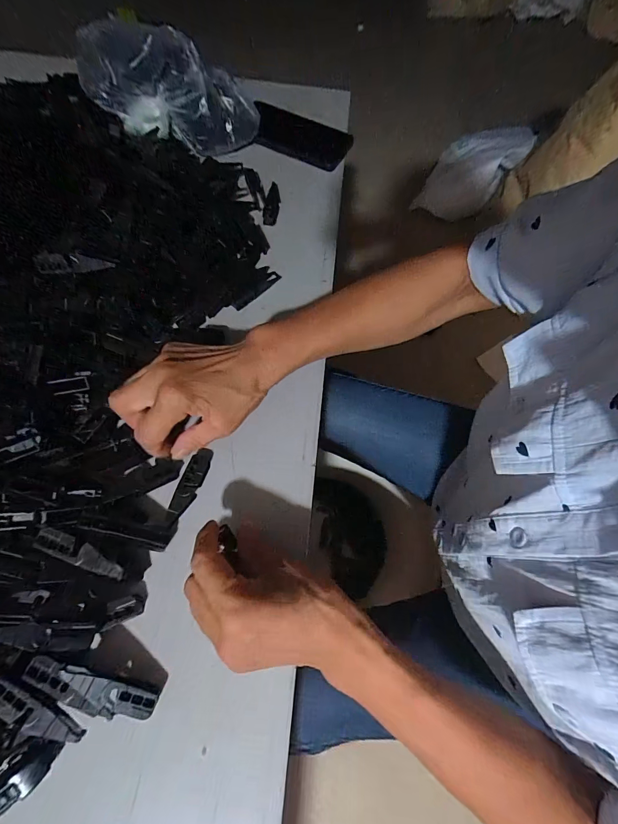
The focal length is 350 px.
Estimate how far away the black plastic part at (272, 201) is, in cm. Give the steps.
Edges: (274, 181), (267, 226)
Physical size ~ 5.8 cm
Size in the image = sqrt((274 - 267)**2 + (226 - 181)**2) = 46 px
Distance = focal length * physical size / size in the image = 350 * 5.8 / 46 = 44.1 cm
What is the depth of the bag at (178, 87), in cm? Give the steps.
Edges: (86, 25), (240, 150)
Physical size ~ 24.0 cm
Size in the image = sqrt((240 - 86)**2 + (150 - 25)**2) = 198 px
Distance = focal length * physical size / size in the image = 350 * 24.0 / 198 = 42.4 cm
